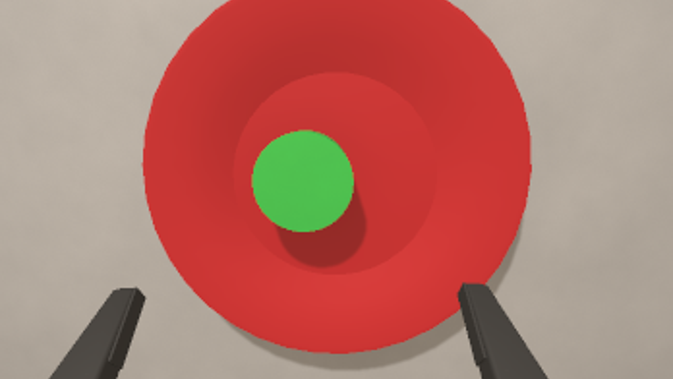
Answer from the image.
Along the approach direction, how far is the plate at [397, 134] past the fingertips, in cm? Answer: 10.5 cm
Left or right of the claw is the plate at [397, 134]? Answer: right
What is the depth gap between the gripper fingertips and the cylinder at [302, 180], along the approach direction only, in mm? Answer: 73 mm
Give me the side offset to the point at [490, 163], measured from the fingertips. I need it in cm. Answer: right: 9.8 cm
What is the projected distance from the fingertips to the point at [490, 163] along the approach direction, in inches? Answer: 3.4 in
